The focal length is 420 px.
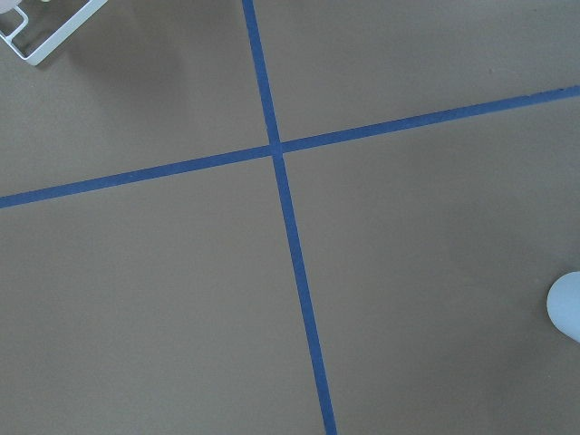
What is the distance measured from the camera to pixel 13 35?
1.245ft

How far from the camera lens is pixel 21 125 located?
38.6 cm

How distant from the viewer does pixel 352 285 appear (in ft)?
1.243

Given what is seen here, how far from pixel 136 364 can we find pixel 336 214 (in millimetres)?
225

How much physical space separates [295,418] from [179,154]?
0.259 metres

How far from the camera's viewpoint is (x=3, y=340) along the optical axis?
0.380 meters

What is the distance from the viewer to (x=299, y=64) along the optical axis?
0.385m

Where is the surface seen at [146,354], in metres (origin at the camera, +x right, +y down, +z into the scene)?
(-0.129, 0.121, 0.378)

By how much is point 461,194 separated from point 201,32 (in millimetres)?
280

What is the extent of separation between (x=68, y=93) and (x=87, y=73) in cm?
2.5

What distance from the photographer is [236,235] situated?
0.381 meters

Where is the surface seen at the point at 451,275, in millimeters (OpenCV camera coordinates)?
(145, 50, 378)

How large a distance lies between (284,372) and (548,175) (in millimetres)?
297

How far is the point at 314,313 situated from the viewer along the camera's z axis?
379 millimetres

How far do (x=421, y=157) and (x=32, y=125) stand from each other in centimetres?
35.7

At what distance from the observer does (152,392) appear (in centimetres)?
37.7

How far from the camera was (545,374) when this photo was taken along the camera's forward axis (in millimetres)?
375

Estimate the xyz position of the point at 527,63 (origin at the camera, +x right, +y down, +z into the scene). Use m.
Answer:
(0.217, -0.143, 0.384)
